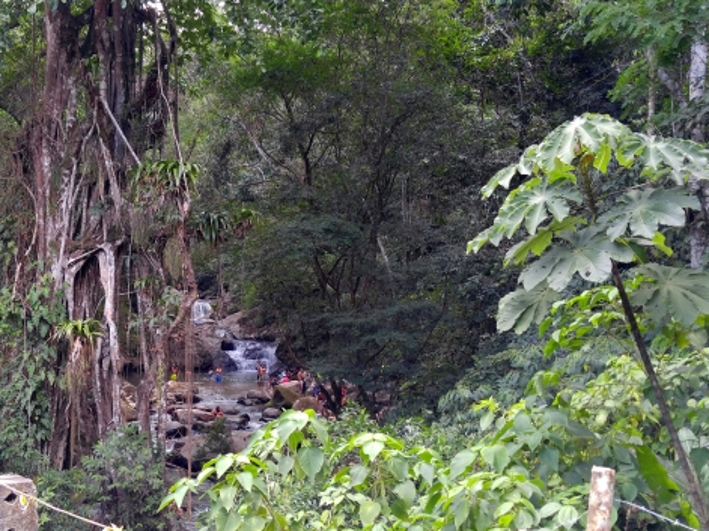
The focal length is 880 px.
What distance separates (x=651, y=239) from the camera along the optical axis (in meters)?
3.34

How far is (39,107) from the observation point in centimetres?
1018

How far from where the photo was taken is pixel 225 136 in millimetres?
14971

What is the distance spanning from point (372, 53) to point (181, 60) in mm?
3596

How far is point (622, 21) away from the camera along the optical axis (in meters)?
7.62

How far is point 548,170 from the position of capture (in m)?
3.36

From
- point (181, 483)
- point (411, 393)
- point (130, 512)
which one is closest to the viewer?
point (181, 483)

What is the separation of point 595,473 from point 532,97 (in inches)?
477

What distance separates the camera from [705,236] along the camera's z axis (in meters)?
9.53

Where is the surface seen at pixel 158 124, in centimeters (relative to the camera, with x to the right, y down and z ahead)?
(-241, -174, 1065)

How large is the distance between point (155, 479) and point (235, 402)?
9718 mm

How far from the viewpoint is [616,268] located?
11.6ft

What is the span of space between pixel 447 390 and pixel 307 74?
17.5ft

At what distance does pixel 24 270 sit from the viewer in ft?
33.1

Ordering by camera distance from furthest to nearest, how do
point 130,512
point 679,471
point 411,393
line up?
point 411,393
point 130,512
point 679,471

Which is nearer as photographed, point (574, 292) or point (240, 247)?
point (574, 292)

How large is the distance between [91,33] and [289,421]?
8.09 meters

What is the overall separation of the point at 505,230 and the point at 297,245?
378 inches

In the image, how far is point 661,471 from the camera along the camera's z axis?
3.57 metres

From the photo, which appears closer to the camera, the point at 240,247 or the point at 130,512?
the point at 130,512

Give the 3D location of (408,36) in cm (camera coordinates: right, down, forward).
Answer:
(84, -357, 1380)

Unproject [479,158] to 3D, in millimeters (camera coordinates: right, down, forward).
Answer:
(1912, -1648, 13702)

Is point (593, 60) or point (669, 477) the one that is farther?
point (593, 60)
